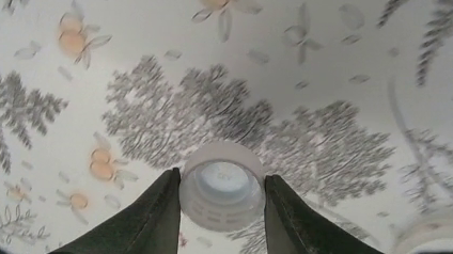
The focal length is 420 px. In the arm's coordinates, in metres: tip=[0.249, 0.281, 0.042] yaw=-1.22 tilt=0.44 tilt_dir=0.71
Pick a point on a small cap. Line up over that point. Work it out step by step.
Small cap: at (221, 184)
Where the gripper would land: (224, 174)
Error right in the picture ~ -0.002 m
Error up in the picture ~ -0.005 m
Picture right, in the arm's axes = (cos(yaw), sin(yaw)) = (cos(-1.22), sin(-1.22)) = (0.344, -0.939)
Picture up, in the arm's axes = (-sin(yaw), cos(yaw)) = (0.939, 0.344)
Move = error right * picture right + error up * picture up = -0.002 * (0.344, -0.939) + (-0.005) * (0.939, 0.344) = (-0.005, 0.000) m
Goal = tip + move = (0.249, 0.281) + (-0.005, 0.000) = (0.244, 0.281) m
Distance to move = sqrt((-0.005)**2 + 0.000**2) = 0.005 m
Lined up before moving (within 0.02 m)? 0.005 < 0.02, so yes
